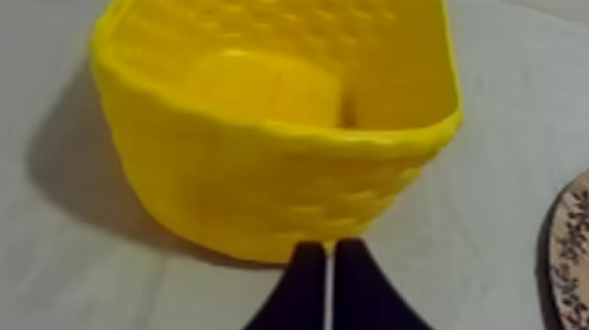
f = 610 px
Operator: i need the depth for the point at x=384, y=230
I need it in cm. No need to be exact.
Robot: 38
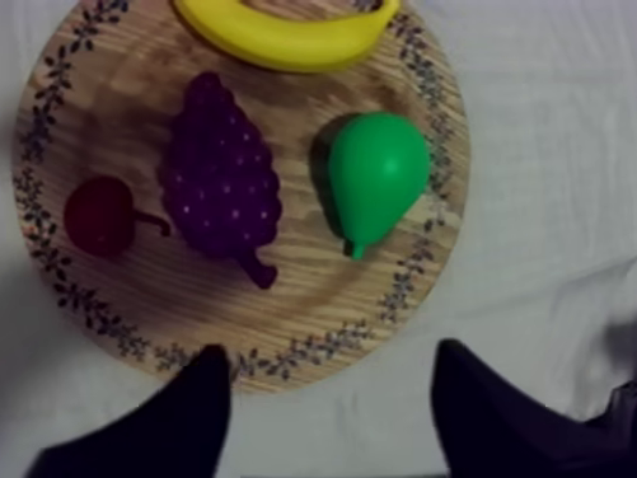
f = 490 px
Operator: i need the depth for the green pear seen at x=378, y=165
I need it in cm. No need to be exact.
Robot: 29
